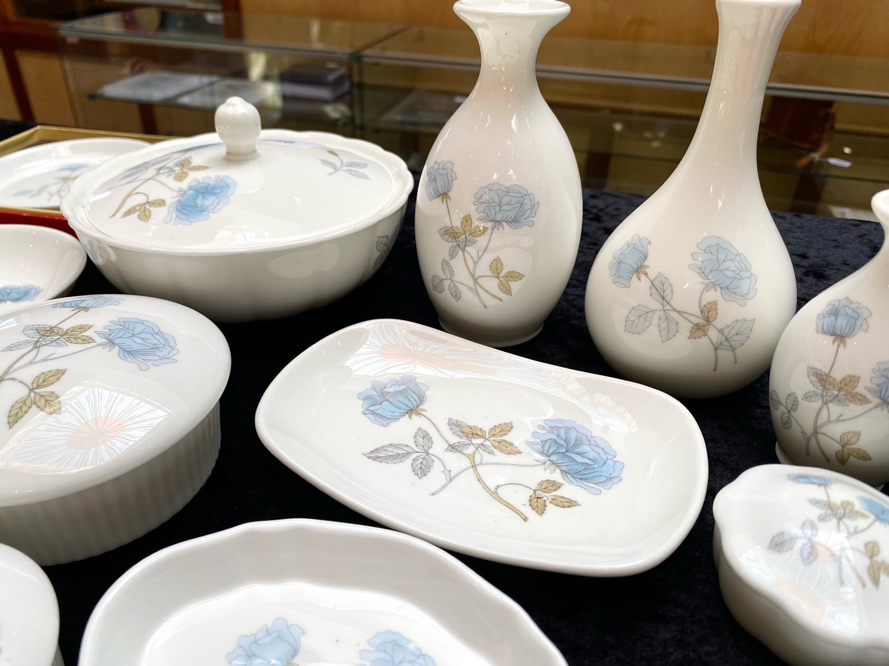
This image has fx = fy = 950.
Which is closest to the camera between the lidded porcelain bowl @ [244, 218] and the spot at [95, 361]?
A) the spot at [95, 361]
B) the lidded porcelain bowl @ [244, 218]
A
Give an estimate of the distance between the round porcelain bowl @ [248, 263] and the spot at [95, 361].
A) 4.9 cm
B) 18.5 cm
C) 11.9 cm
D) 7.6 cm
D
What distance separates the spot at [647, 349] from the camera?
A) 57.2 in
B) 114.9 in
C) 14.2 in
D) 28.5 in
C
